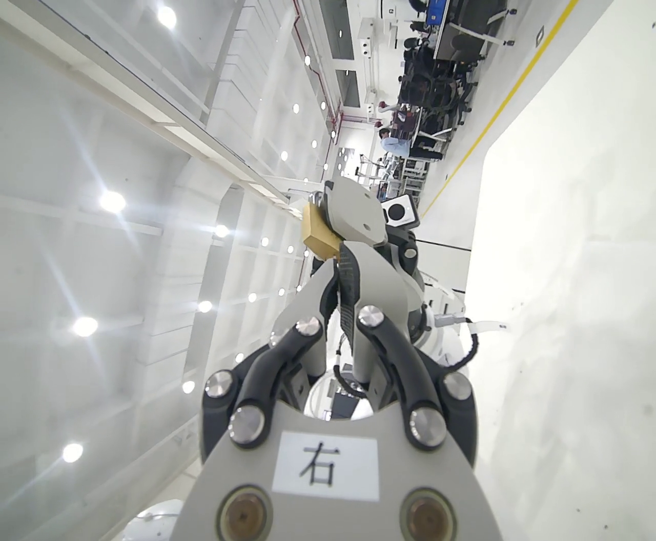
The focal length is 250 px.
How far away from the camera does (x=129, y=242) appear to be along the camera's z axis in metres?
2.90

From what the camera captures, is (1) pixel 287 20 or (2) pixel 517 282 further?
(1) pixel 287 20

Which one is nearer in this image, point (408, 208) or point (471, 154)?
point (408, 208)

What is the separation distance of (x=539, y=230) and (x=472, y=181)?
2.60 metres

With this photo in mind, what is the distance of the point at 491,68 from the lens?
240.6cm

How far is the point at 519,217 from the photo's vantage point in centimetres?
37.8

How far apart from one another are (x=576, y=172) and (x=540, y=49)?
2121 mm

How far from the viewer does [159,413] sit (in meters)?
3.49

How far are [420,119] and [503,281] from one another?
12.422ft

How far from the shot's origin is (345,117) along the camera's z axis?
6478 mm

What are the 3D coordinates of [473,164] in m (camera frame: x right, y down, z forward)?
(1.599, -0.922, 2.560)

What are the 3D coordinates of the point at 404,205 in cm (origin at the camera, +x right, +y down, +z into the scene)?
(9.0, -5.2, 27.3)

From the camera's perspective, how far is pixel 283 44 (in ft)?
14.75

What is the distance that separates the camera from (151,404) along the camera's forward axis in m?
3.37

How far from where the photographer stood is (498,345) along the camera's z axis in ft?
1.25

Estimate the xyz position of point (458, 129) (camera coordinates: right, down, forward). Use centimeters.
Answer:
(192.0, -172.8, 340.8)

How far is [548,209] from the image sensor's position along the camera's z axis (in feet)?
1.01

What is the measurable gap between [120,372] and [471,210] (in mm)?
4507

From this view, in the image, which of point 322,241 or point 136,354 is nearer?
point 322,241

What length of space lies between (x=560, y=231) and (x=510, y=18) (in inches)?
121.95

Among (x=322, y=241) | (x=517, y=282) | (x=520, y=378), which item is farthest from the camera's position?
(x=517, y=282)

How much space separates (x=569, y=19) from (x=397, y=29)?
2.29 metres

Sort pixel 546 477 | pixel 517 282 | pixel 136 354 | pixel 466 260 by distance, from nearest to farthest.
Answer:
1. pixel 546 477
2. pixel 517 282
3. pixel 466 260
4. pixel 136 354
